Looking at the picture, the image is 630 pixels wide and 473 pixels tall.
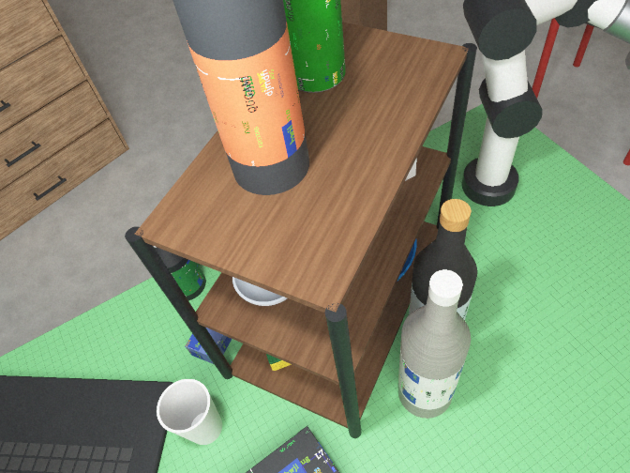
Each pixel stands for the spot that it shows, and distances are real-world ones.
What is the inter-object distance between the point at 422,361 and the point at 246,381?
0.307 meters

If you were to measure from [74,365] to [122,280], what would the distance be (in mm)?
939

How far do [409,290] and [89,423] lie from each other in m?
0.500

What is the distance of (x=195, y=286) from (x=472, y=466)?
18.88 inches

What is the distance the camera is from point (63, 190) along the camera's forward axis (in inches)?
75.94

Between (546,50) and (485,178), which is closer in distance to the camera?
(485,178)

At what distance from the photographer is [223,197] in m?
0.500

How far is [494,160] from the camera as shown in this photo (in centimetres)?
83.0

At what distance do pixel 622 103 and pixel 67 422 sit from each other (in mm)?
2059

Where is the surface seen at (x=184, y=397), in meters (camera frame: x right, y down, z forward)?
(-0.172, 0.212, 0.697)

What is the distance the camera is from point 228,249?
465 mm

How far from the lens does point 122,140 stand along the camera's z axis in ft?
6.622

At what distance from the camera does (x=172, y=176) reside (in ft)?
6.414

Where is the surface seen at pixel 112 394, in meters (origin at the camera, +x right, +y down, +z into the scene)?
(-0.291, 0.228, 0.765)

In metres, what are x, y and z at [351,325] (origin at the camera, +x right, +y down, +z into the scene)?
(0.042, 0.102, 0.600)

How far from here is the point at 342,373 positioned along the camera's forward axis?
1.662ft

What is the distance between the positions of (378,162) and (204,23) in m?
0.215

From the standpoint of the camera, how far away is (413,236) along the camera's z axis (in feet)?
2.167

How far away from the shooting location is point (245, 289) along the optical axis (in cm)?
63.0
